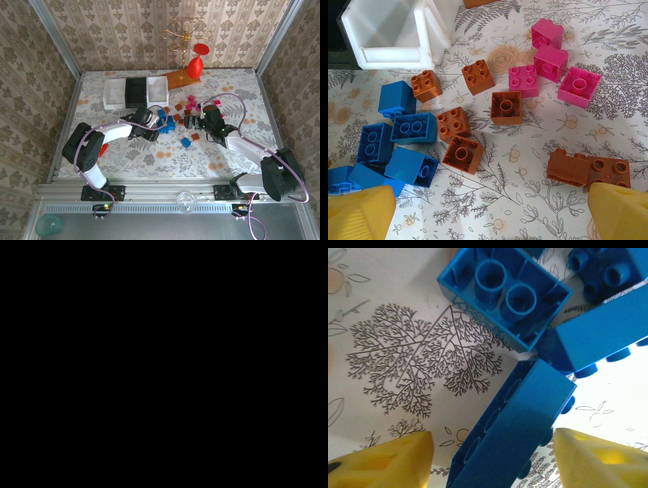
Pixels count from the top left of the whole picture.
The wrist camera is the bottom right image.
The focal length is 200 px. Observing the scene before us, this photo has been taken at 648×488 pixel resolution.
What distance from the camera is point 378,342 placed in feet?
0.321

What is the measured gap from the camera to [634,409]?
0.109 meters

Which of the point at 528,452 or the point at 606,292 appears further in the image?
the point at 606,292

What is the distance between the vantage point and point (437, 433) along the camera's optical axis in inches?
3.97

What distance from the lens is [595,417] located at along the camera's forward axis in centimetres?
10.7

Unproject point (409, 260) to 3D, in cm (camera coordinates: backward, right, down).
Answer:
(-9.9, -4.1, -5.5)

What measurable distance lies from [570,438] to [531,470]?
40 mm

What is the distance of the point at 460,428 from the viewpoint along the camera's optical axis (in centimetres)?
10.2

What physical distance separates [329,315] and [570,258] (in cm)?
12.4

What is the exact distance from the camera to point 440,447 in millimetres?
101

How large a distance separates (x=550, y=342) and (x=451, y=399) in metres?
0.056

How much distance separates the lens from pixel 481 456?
7.1cm

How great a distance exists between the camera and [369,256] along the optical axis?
0.318 ft

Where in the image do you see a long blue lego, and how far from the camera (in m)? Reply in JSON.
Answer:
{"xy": [520, 418], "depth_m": 0.072}

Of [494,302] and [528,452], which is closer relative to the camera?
[528,452]

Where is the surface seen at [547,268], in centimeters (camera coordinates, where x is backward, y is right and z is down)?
(-10.4, 3.1, -5.4)

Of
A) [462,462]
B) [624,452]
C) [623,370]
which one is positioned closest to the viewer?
[624,452]
